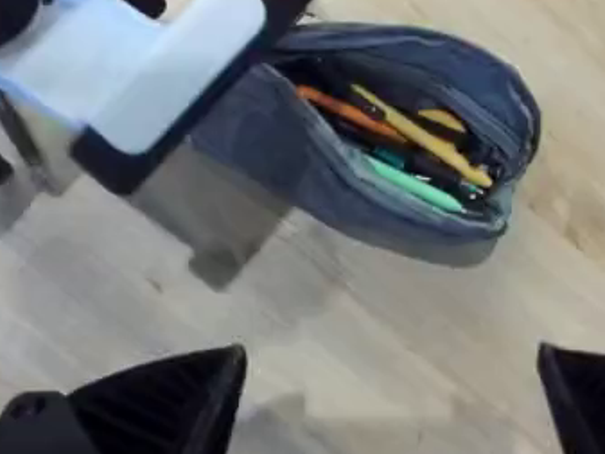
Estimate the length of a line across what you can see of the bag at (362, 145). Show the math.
Physical span ≈ 13.7 cm
Edge pixels: (331, 225), (410, 27)
Apparent span = √((410 − 331)² + (225 − 27)²) = 213 px
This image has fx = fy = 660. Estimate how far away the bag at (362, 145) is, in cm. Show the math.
Distance from the camera = focal length × physical span ÷ apparent span = 660 × 13.7 ÷ 213 = 42.5 cm
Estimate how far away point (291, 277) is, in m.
0.448
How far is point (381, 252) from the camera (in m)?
0.461
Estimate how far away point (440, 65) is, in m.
0.410
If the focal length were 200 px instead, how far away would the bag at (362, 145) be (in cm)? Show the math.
Distance from the camera = focal length × physical span ÷ apparent span = 200 × 13.7 ÷ 213 = 12.9 cm
